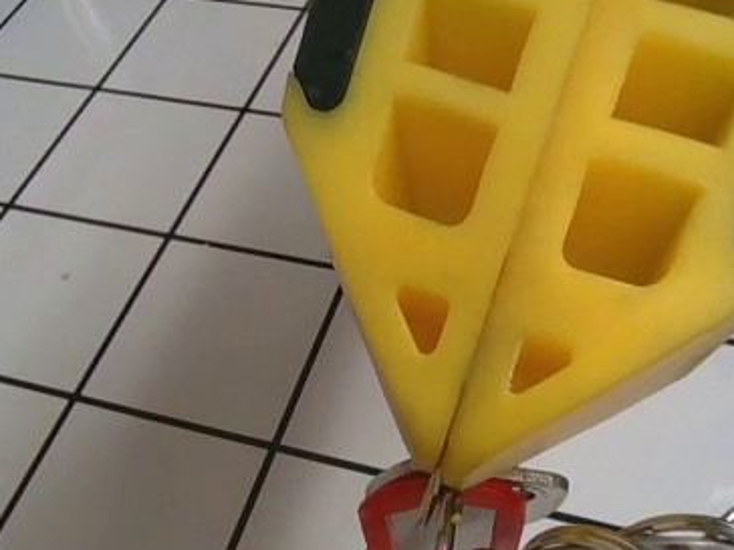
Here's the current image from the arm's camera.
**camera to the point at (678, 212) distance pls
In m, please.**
~0.076 m

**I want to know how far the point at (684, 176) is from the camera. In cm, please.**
~7.3 cm

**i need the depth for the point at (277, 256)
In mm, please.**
~408 mm

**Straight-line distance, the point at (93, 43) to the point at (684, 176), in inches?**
~20.8 in

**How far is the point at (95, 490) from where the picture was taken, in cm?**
~33.7 cm

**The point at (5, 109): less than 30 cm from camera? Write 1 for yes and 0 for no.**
0

